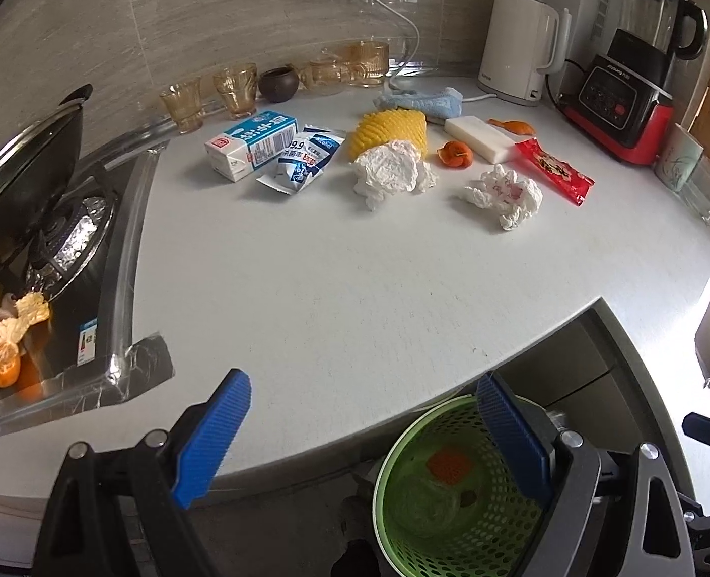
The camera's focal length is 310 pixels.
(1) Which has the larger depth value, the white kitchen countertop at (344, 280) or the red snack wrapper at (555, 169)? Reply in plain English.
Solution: The red snack wrapper, I'd say.
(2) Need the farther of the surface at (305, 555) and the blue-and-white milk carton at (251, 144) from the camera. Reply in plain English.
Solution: The surface at (305, 555) is the more distant one.
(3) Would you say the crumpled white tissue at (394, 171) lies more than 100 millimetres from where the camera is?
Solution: yep
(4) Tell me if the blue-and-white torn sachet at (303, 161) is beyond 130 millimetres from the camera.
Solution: yep
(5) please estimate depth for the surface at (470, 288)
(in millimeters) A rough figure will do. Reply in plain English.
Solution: It's 242 millimetres away.
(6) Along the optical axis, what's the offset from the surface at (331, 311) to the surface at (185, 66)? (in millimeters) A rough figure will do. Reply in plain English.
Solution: 154 millimetres farther.
